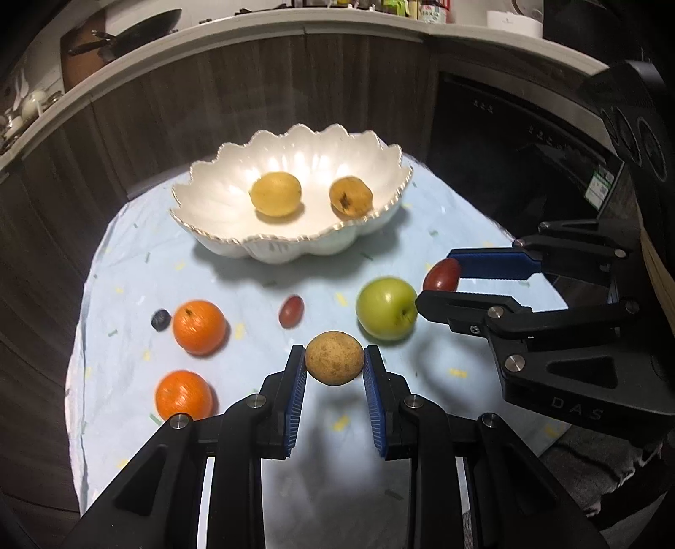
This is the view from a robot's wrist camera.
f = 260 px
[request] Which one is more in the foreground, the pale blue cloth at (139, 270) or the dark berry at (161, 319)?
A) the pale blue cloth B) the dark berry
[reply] B
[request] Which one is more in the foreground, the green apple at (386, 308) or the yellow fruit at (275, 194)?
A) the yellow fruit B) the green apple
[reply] B
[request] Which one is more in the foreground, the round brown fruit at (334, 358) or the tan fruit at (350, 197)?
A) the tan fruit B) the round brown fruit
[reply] B
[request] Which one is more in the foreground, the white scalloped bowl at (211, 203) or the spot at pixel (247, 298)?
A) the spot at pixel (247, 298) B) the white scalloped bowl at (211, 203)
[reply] A
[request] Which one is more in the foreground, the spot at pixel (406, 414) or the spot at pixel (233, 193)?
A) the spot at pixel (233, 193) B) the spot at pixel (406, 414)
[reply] B
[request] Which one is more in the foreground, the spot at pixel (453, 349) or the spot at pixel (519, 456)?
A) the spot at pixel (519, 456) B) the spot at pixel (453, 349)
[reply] A
